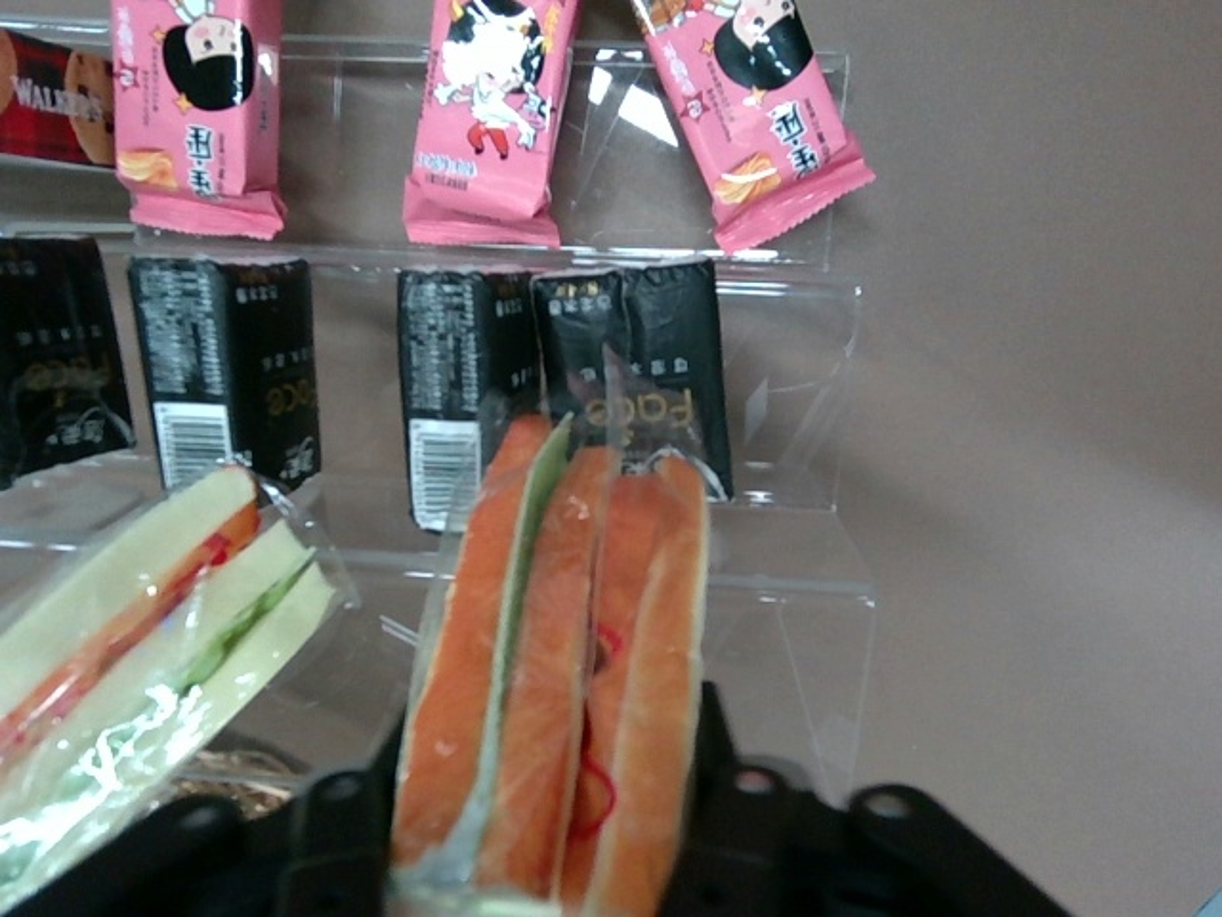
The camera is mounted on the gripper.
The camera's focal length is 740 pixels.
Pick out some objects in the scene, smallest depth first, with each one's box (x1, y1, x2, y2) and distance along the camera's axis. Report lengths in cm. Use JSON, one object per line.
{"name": "white bread sandwich", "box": [0, 466, 336, 911], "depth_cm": 17.3}
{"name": "black snack package", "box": [397, 269, 540, 531], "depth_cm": 19.2}
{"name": "black snack package", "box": [128, 258, 321, 489], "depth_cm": 19.8}
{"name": "black snack package", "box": [533, 260, 733, 501], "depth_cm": 21.1}
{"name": "black snack package", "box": [0, 239, 136, 489], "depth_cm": 22.7}
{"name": "pink snack package", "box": [632, 0, 874, 252], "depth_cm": 24.5}
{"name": "pink snack package", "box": [403, 0, 579, 246], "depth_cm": 24.6}
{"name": "red snack package", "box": [0, 29, 115, 166], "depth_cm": 25.4}
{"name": "pink snack package", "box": [111, 0, 284, 239], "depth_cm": 25.7}
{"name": "clear acrylic display rack", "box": [0, 34, 874, 802], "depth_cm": 35.8}

